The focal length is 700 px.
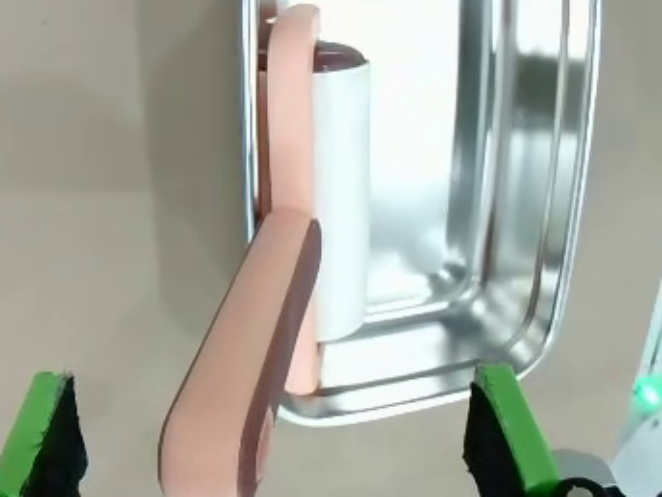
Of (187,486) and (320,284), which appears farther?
(320,284)

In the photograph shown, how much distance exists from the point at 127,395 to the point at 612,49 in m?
0.271

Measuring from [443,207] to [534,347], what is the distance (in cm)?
7.2

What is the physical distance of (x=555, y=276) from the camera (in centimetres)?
27.1

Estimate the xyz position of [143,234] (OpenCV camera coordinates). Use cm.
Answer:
(-7.3, -0.5, 26.6)

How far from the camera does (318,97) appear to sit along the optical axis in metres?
0.214

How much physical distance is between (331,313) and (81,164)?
0.352ft

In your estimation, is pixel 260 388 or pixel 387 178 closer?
pixel 260 388

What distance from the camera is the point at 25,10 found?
21.8 cm

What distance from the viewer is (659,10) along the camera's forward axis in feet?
0.987

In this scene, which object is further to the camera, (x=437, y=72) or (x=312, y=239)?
(x=437, y=72)

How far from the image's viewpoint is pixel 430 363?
0.290 m

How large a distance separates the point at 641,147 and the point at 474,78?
111 mm

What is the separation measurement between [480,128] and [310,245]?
0.126 meters

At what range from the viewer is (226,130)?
26.0 centimetres

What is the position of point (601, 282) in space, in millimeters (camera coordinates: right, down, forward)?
(145, 20, 356)

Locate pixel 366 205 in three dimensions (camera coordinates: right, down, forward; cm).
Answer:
(1.2, -1.5, 24.0)

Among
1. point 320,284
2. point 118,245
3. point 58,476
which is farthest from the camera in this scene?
point 118,245

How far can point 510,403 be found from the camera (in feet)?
0.411

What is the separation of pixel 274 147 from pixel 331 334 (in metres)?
0.079

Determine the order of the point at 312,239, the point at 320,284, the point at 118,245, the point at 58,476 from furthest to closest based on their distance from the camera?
the point at 118,245 > the point at 320,284 > the point at 312,239 > the point at 58,476

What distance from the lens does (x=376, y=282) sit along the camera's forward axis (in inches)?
12.12

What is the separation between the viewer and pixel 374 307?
1.016 feet
